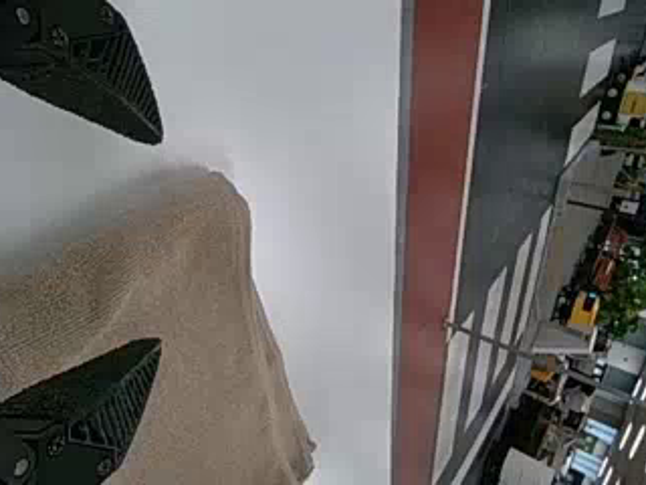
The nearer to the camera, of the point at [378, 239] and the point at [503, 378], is the point at [378, 239].
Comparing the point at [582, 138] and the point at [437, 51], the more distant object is the point at [582, 138].
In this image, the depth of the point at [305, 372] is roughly 0.5 meters.
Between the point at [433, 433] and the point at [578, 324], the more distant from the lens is the point at [578, 324].
